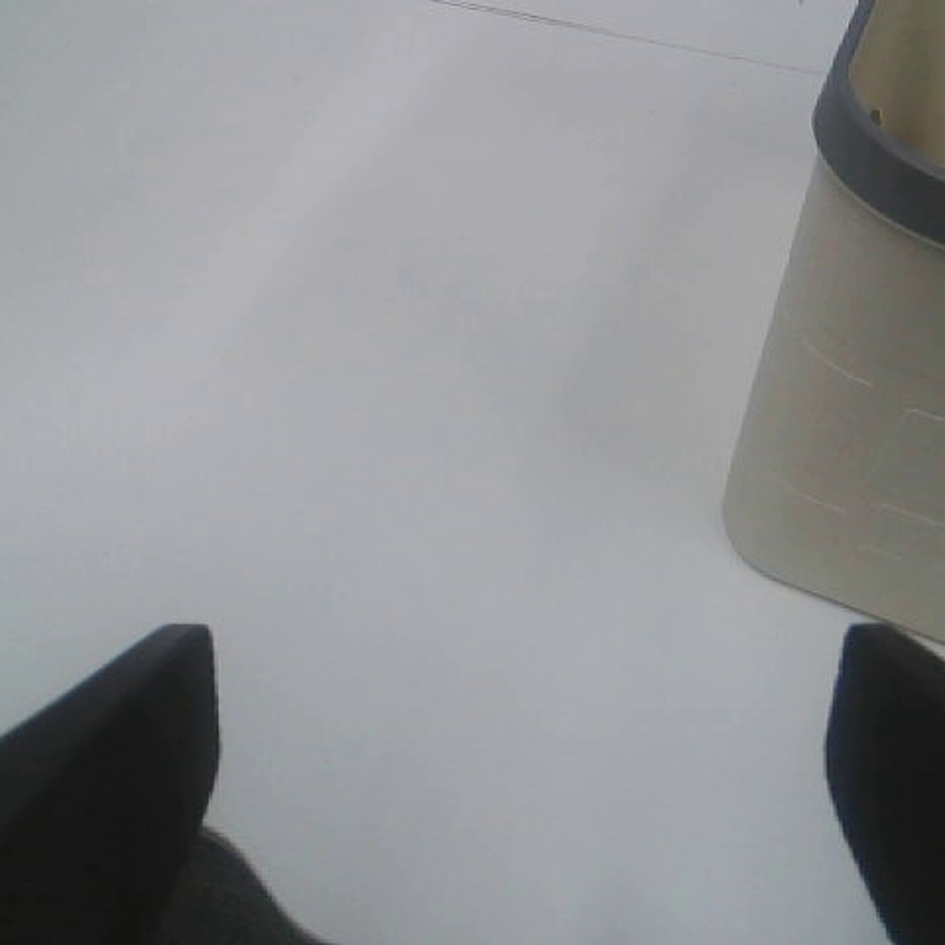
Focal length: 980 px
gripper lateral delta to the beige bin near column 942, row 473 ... Right 5.6 inches
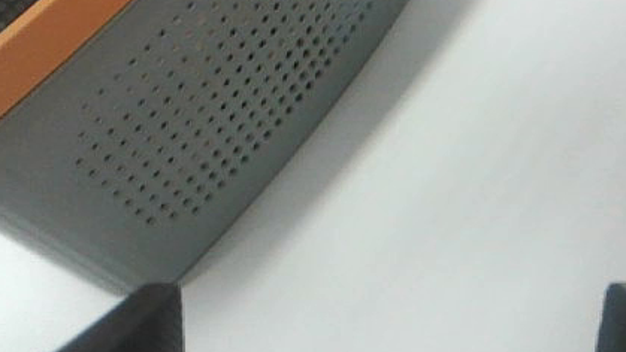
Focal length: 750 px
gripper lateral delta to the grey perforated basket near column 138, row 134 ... Left 4.8 inches
